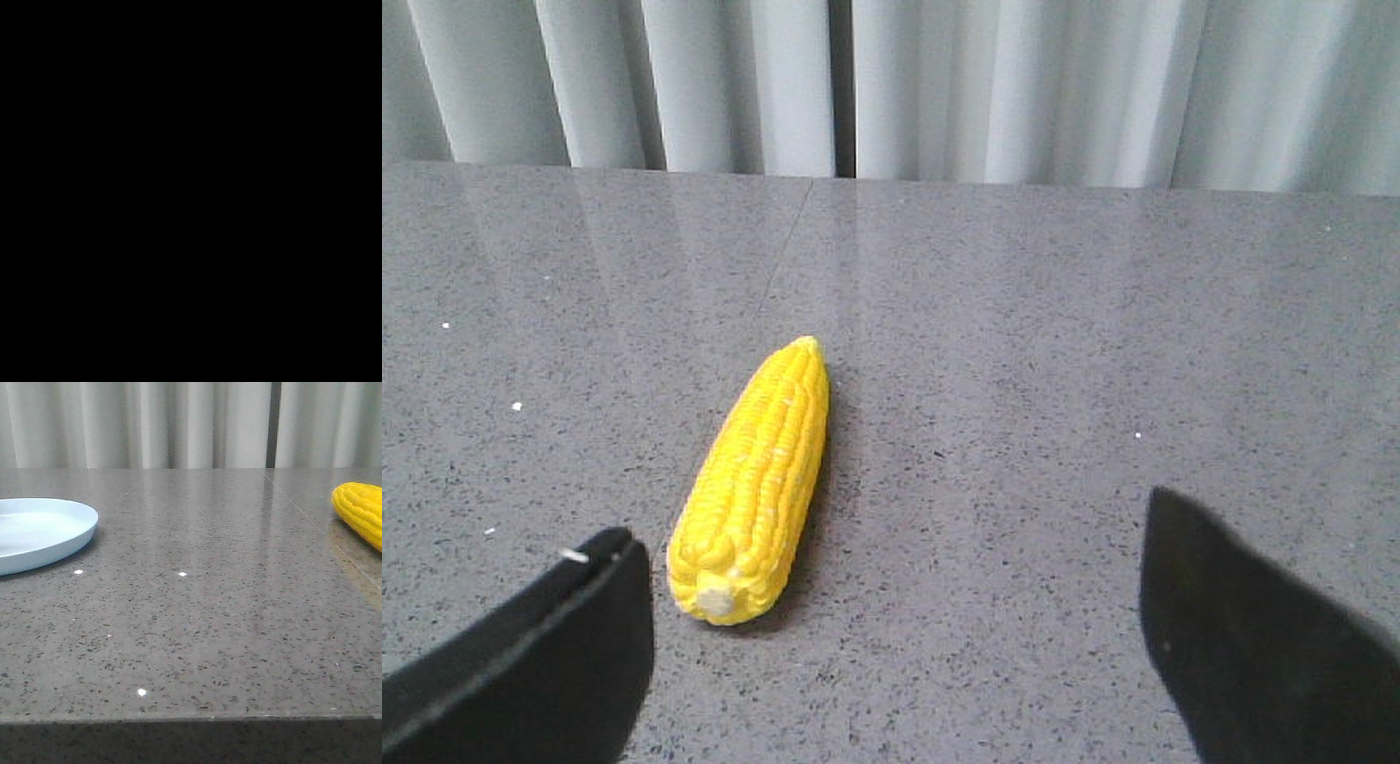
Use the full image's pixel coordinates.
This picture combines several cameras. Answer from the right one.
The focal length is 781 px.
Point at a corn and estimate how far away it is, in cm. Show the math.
Pixel: (756, 480)
Opposite edges: (705, 460), (811, 498)
Size in pixels = √((811 - 705)² + (498 - 460)²) = 113 px
Actual size ≈ 4.8 cm
Distance = focal length · actual size / size in pixels = 781 · 4.8 / 113 = 33.2 cm
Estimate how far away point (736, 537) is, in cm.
29.3
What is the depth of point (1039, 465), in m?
0.395
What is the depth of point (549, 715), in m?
0.085
